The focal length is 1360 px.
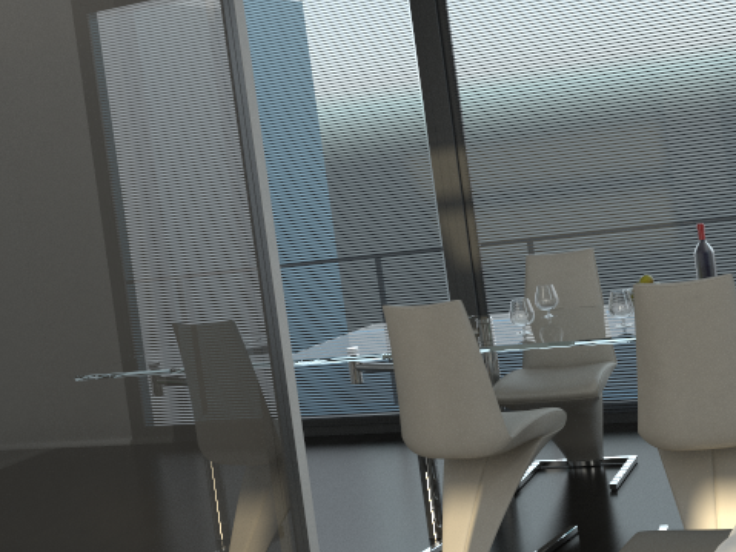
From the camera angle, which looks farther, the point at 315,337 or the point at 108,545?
the point at 315,337

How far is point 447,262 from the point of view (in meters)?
7.27

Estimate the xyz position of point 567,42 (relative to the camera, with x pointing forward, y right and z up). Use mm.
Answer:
(6840, 1015, 1186)

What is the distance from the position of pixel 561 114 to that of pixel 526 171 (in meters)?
0.36

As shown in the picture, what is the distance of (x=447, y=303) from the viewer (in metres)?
4.66

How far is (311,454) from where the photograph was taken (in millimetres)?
7278

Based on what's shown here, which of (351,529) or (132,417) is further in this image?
(351,529)

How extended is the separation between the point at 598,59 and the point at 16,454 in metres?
4.55

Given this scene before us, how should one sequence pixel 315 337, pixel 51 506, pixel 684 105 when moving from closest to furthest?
pixel 51 506 → pixel 684 105 → pixel 315 337

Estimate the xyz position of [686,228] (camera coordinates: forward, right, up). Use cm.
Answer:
(668, 157, 24)

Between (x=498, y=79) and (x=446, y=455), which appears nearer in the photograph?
(x=446, y=455)

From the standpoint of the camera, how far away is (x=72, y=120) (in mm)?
3161

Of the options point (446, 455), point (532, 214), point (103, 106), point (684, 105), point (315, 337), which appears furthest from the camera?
point (315, 337)

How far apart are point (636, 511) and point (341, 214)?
2803mm

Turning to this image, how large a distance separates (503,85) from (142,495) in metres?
4.22

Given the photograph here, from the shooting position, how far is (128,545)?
322cm

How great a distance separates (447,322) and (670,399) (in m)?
0.79

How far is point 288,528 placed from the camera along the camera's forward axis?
3853mm

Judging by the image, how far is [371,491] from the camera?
6257 millimetres

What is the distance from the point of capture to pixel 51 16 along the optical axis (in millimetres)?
3121

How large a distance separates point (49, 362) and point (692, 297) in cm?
216

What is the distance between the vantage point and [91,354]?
3157 mm

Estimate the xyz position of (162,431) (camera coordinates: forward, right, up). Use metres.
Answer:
(3.37, -0.50, -0.38)
